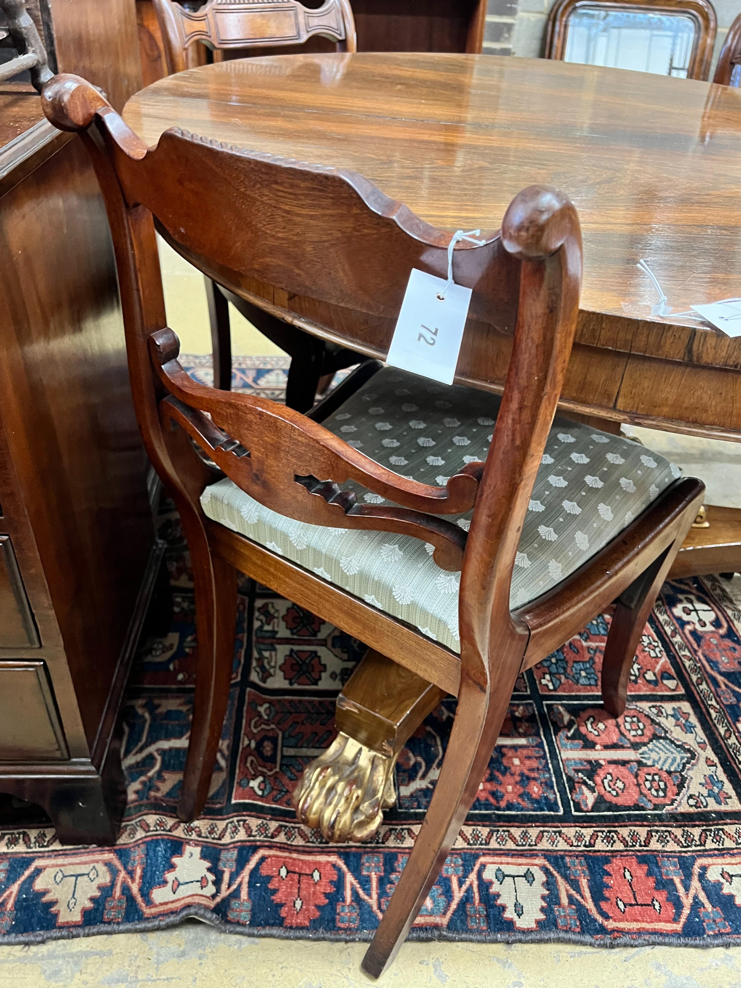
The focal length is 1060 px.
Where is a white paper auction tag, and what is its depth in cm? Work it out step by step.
Position in the image: (430, 327)
Edge pixels: (423, 376), (438, 278)
Size in the image = sqrt((438 - 423)^2 + (376 - 278)^2) = 99 px
Actual size ≈ 7.9 cm
Depth = focal length * actual size / size in the image = 1060 * 7.9 / 99 = 84.6 cm
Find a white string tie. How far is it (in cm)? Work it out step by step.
Position in the image: (665, 299)
Edge pixels: (636, 264), (704, 322)
Size in the image = sqrt((704 - 636)^2 + (322 - 264)^2) = 89 px
Actual size ≈ 7.9 cm
Depth = focal length * actual size / size in the image = 1060 * 7.9 / 89 = 94.1 cm
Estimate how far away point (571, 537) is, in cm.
119.3
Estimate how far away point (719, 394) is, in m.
0.95
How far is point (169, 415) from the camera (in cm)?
114.6
